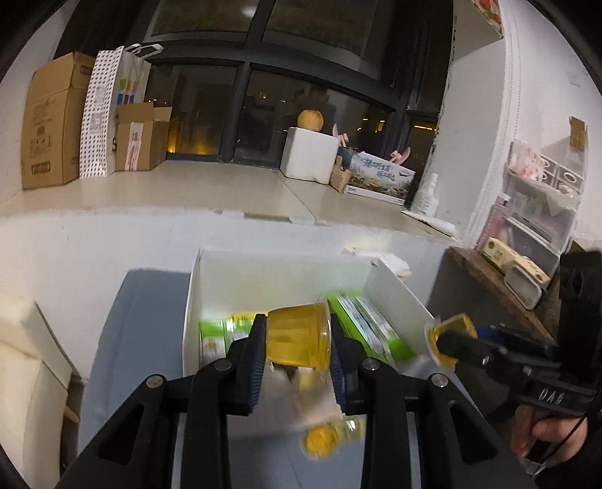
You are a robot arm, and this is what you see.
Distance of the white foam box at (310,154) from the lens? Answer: About 728 millimetres.
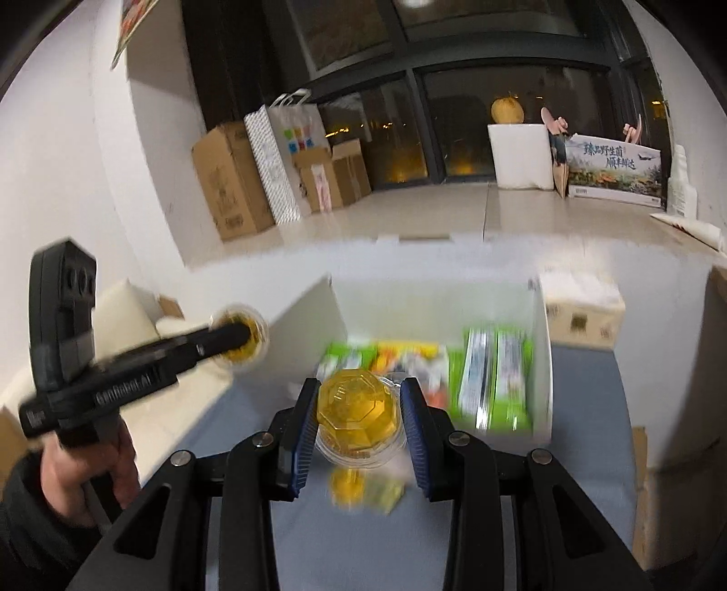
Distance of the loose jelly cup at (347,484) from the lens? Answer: About 224 millimetres.
